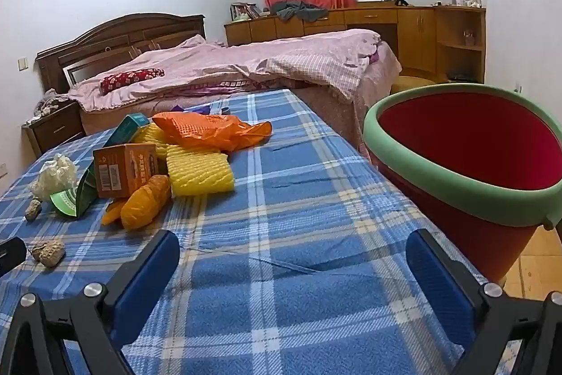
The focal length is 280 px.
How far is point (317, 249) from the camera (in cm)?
15.4
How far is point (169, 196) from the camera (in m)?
0.22
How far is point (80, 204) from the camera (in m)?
0.21
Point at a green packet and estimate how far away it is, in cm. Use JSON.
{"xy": [72, 202], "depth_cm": 22.0}
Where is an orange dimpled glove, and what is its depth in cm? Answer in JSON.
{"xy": [186, 130], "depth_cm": 25.9}
